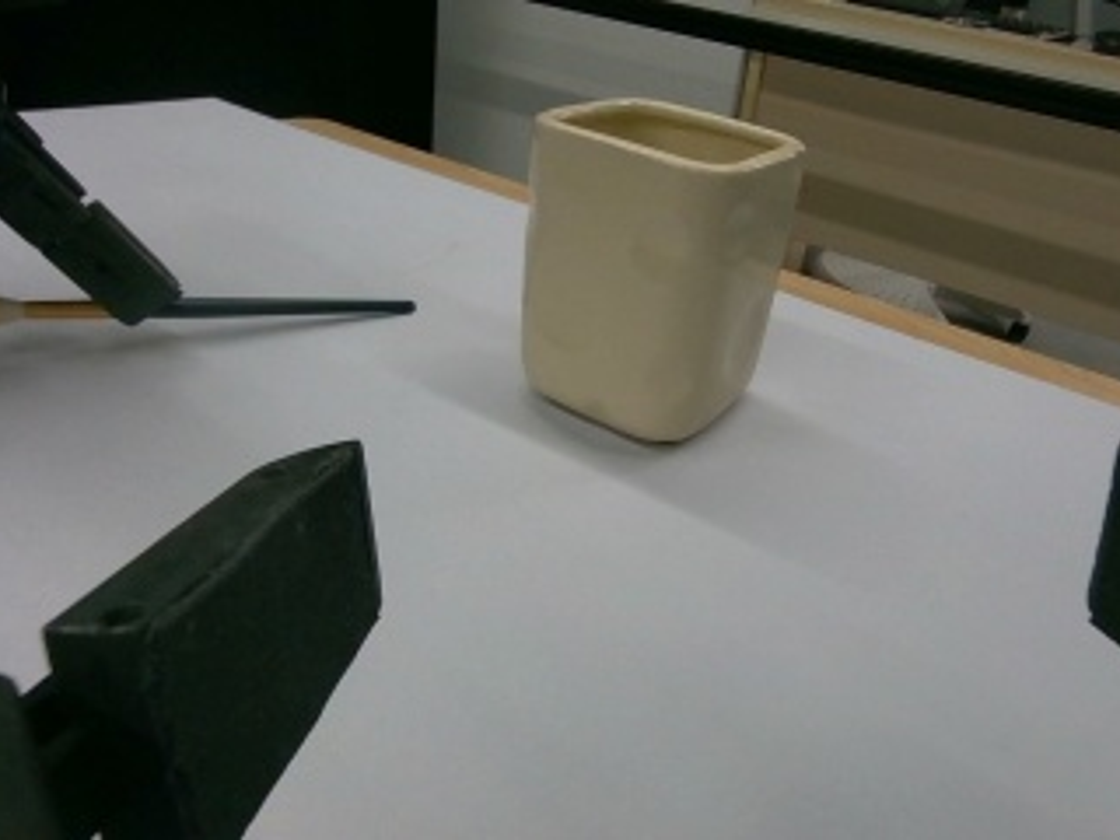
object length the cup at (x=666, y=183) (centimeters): 12.9
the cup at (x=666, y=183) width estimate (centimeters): 9.1
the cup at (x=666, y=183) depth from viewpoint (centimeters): 23.3
